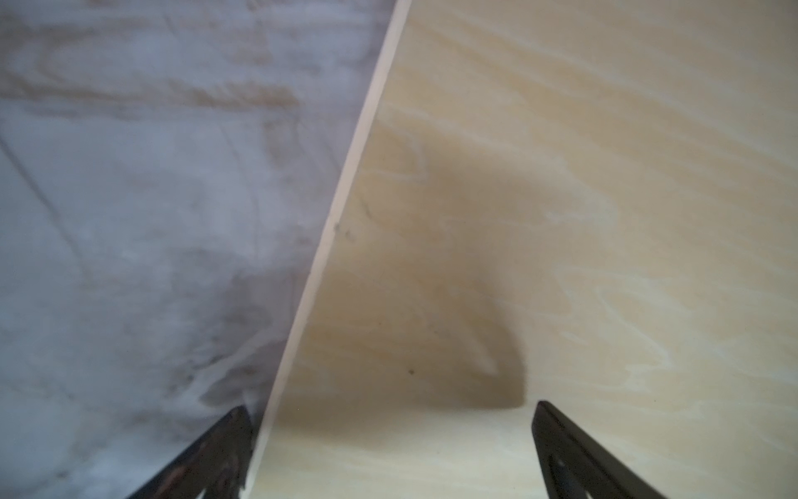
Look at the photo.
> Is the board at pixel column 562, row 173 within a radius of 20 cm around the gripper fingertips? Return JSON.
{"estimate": true}
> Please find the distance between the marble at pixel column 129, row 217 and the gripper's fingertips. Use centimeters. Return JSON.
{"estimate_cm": 9.6}
